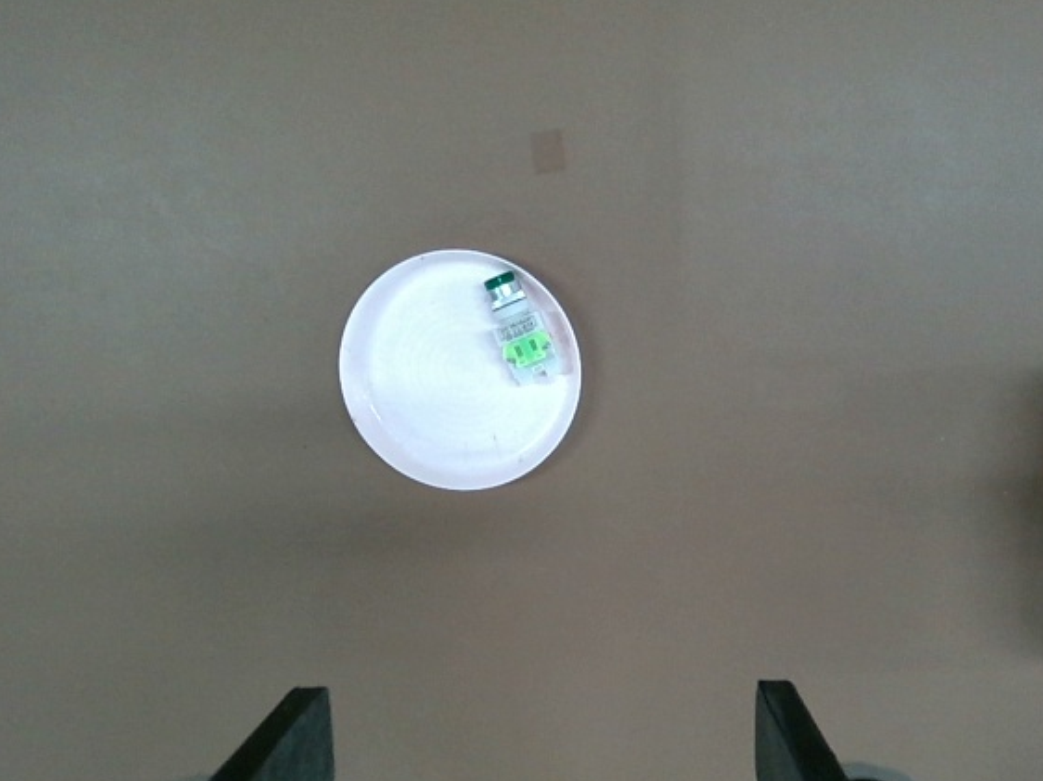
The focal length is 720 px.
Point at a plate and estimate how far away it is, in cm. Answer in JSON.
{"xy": [437, 405], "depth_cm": 56.5}
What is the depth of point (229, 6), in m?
0.512
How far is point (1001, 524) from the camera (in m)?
0.579
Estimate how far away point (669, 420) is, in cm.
56.7
